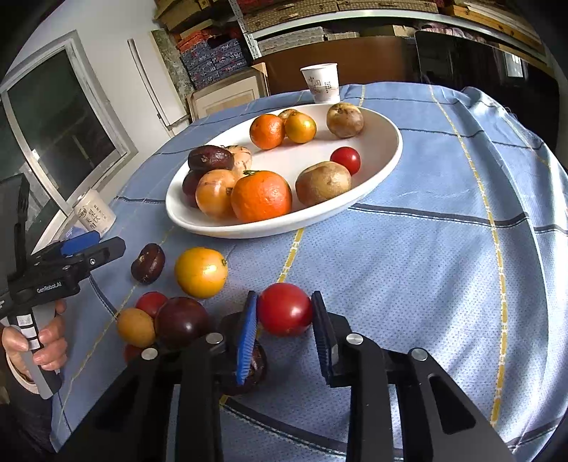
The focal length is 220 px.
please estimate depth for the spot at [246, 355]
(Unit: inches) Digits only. 3.1
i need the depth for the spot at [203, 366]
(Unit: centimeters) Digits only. 6.2
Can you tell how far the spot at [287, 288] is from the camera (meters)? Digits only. 0.117
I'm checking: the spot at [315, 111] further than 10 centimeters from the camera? yes
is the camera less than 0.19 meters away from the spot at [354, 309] yes
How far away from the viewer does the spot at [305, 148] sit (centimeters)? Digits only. 24.8
